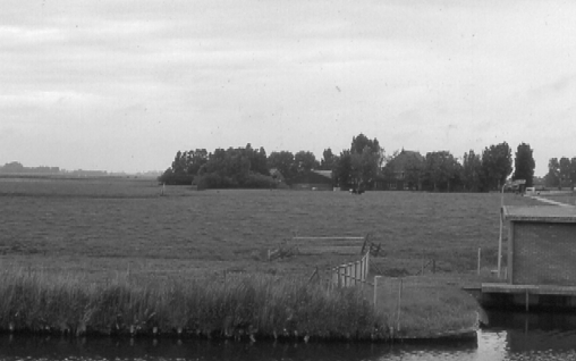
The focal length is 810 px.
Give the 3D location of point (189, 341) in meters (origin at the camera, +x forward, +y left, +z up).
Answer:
(30.78, 3.73, -6.10)

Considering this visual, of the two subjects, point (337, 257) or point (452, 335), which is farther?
point (337, 257)

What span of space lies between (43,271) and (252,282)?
31.6ft

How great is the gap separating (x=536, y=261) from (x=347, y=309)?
42.8ft

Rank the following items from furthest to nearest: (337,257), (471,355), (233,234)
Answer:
(233,234) → (337,257) → (471,355)

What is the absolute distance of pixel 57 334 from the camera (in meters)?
30.9

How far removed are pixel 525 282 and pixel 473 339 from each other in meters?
9.29

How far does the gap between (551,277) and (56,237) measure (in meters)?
36.4

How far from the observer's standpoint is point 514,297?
39.4 meters

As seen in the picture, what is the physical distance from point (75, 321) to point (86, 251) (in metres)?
21.9

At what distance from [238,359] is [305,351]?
2688 millimetres

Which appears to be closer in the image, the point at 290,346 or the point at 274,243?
the point at 290,346

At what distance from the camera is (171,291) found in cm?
3161

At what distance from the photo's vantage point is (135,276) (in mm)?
34838

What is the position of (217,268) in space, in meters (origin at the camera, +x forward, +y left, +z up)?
(43.01, 3.76, -4.66)

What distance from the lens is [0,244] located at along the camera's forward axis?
5406cm

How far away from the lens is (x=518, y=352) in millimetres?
30490

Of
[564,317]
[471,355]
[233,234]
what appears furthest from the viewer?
[233,234]

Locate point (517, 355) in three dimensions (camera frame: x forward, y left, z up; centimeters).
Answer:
(2989, -846, -645)

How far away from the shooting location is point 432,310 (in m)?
33.0

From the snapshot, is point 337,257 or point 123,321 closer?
point 123,321

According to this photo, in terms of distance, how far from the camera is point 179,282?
32573mm

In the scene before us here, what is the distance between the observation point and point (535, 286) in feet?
127
